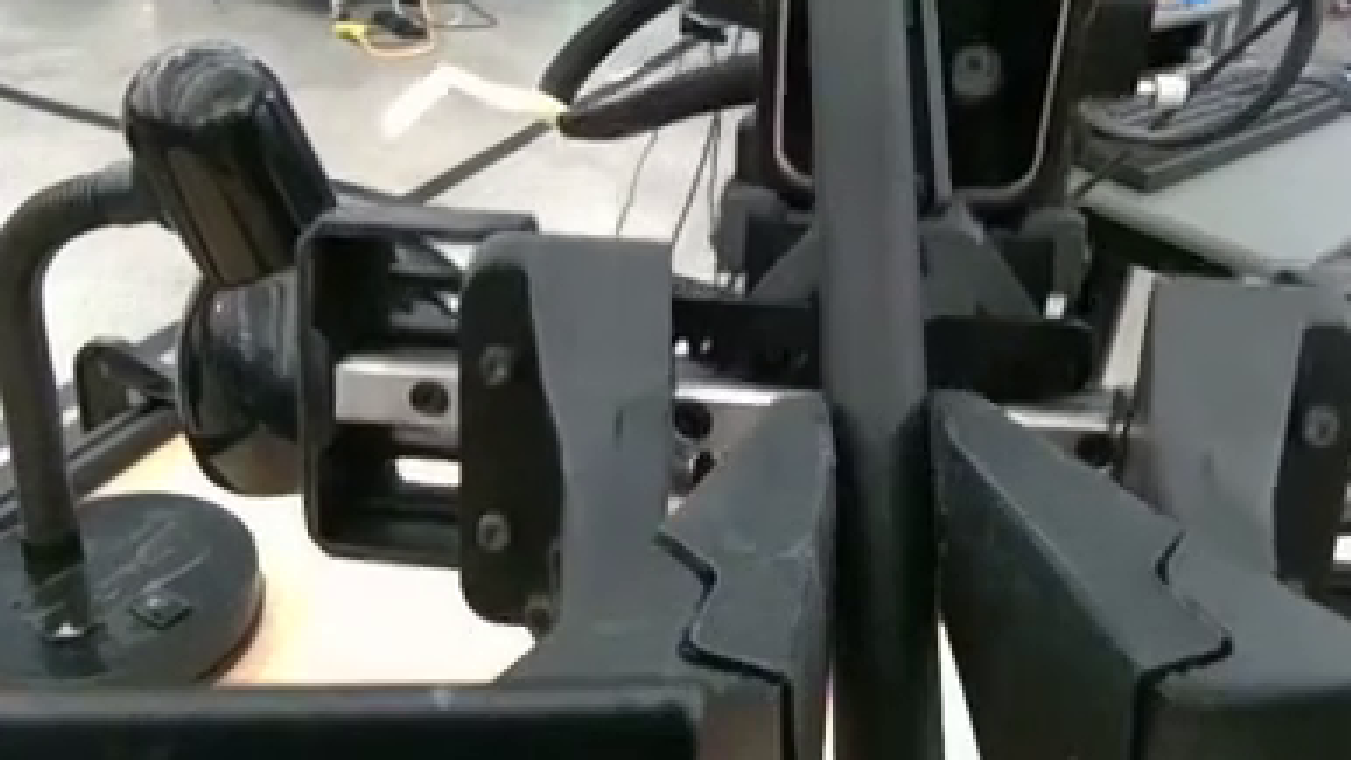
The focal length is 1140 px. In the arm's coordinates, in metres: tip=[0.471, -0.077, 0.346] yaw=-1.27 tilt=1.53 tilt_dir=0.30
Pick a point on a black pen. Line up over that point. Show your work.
Black pen: pixel (859, 292)
Going straight down, the gripper lands at: (869, 429)
Gap right in the image ≈ -0.004 m
Gap up in the image ≈ 0.002 m
Image right, in the arm's axes = (cos(yaw), sin(yaw)) = (cos(-1.27), sin(-1.27)) = (0.296, -0.955)
Image up, in the arm's axes = (-sin(yaw), cos(yaw)) = (0.955, 0.296)
Move = gap right · image right + gap up · image up = -0.004 · (0.296, -0.955) + 0.002 · (0.955, 0.296) = (0.001, 0.004) m
Goal = tip + move = (0.471, -0.077) + (0.001, 0.004) = (0.472, -0.073) m
Distance to move = √(0.001² + 0.004²) = 0.004 m
Lined up before moving (within 0.02 m)? 0.004 < 0.02, so yes
